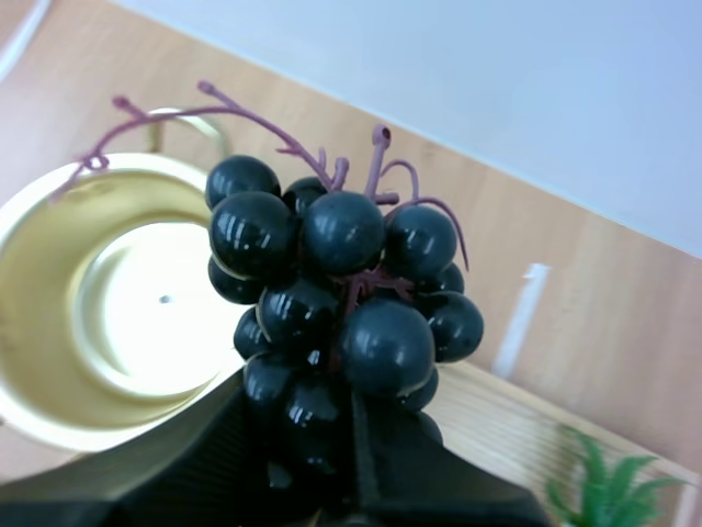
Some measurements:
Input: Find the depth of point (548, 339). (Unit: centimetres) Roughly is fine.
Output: It's roughly 29 centimetres from the lens.
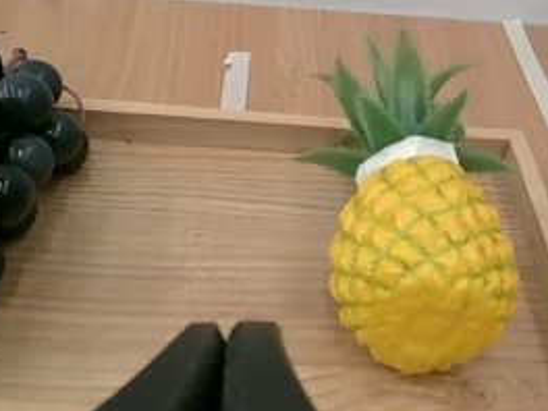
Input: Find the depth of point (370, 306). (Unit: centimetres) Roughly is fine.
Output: It's roughly 24 centimetres from the lens.
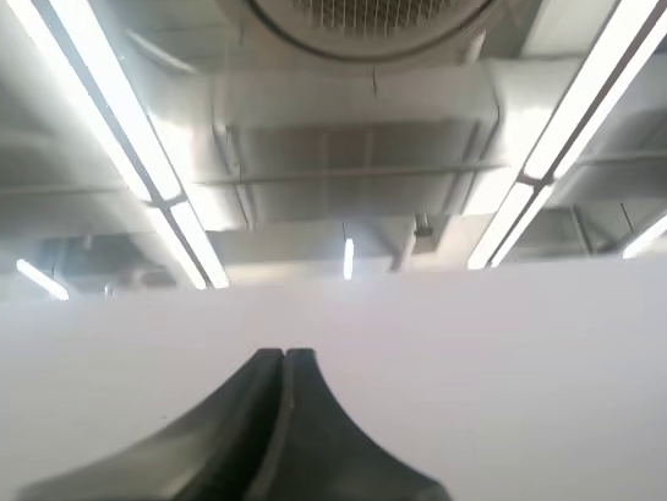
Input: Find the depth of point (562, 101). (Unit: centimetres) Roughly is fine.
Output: It's roughly 187 centimetres from the lens.
